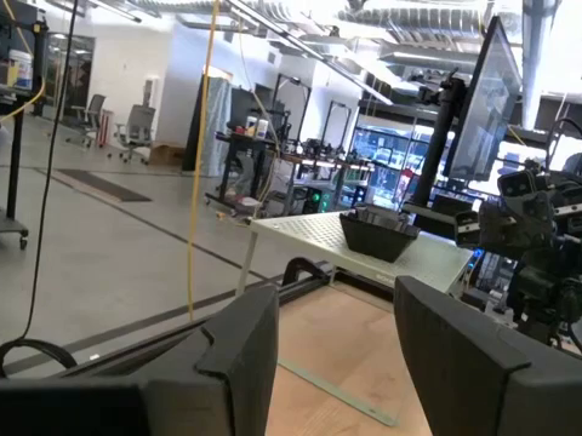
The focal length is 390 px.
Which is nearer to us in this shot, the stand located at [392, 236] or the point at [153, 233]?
The stand located at [392, 236]

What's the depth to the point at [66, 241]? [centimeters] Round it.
Approximately 283 cm

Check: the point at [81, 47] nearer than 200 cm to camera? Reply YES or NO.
NO

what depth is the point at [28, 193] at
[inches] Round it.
Approximately 144 in

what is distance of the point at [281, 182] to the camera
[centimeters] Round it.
Approximately 531 cm

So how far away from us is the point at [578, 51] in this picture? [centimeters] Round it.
Approximately 371 cm

